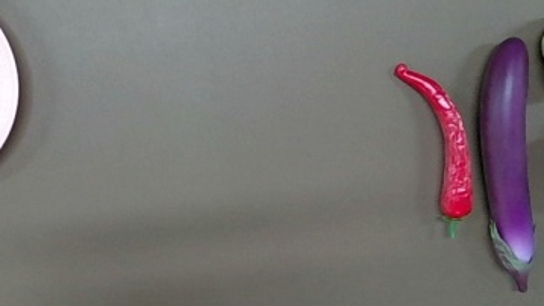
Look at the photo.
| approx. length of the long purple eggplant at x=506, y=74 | 224 mm |
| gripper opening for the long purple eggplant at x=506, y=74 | 37 mm |
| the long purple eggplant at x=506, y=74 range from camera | 538 mm |
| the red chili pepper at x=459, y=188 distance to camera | 561 mm |
